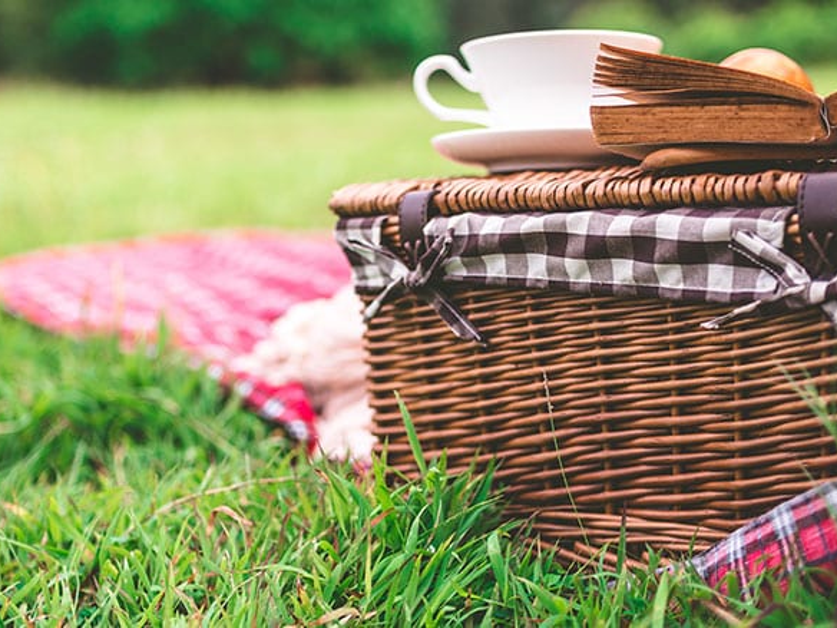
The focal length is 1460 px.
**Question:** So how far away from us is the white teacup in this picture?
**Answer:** 702 mm

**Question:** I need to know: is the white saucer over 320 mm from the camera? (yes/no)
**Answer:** Yes

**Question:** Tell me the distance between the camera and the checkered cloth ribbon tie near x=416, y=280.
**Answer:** 691 mm

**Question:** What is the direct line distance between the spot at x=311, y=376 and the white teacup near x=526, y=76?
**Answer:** 283 mm

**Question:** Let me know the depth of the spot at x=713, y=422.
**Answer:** 623 mm

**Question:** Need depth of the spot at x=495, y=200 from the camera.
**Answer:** 666 mm

